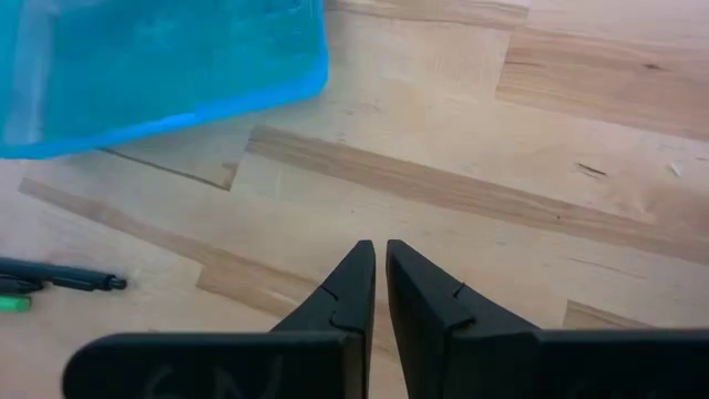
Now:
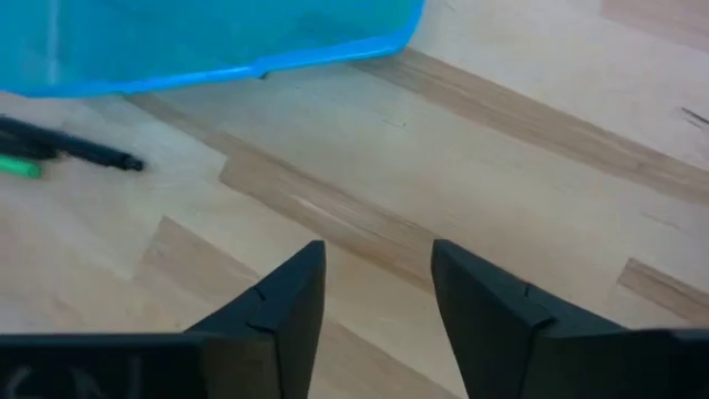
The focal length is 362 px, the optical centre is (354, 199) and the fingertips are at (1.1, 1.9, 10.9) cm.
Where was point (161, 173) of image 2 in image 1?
[142, 287]
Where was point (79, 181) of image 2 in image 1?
[65, 308]
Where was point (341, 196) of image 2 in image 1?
[308, 284]
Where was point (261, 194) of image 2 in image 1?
[238, 294]
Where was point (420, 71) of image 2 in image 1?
[357, 163]
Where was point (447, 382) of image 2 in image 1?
out of view
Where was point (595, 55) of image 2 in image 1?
[500, 131]
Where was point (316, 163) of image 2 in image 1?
[282, 257]
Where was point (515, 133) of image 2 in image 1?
[449, 205]
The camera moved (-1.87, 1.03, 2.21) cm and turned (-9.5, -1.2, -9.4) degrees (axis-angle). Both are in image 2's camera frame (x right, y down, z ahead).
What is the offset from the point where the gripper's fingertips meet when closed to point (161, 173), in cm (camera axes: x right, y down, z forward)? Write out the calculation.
Same point in image 1: (142, 287)
Lens distortion: small, but the parallax is too slight for a reliable depth
Estimated depth ≈ 19.5 cm
Right of the camera = (x − centre x) × depth ÷ focal length = (161 − 354) × 19.5 ÷ 362 = -10.4 cm
Down from the camera = (y − centre y) × depth ÷ focal length = (173 − 199) × 19.5 ÷ 362 = -1.4 cm
From the fingertips = (right, down, depth) − fingertips = (-10.4, -1.4, 19.5) − (1.1, 1.9, 10.9) = (-11.5, -3.3, 8.6) cm
If I closed now, would that point be between the fingertips? no
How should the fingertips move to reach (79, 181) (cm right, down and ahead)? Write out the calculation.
Same point in image 1: (65, 308)
Lens distortion: small
With the camera's turn undone = (65, 308) rotated by (9.5, 1.2, 9.4) degrees = (75, 199)
Shift in y = 199 − 181 = 18 px
Pixels from centre = 199 − 199 = 0 px
Depth = (focal length × move down − pixels from centre × move ahead) ÷ shift = (362 × 1.03 − 0 × 2.21) ÷ 18 = (372.86 − 0) ÷ 18 = 372.86 ÷ 18 = 20.7 cm
Right of the camera ≈ -15.9 cm
Down from the camera ≈ -1.1 cm
From the fingertips = (right, down, depth) − fingertips = (-15.9, -1.1, 20.7) − (1.1, 1.9, 10.9) = (-17.0, -3.0, 9.8) cm
If I closed now, would that point be between the fingertips? no
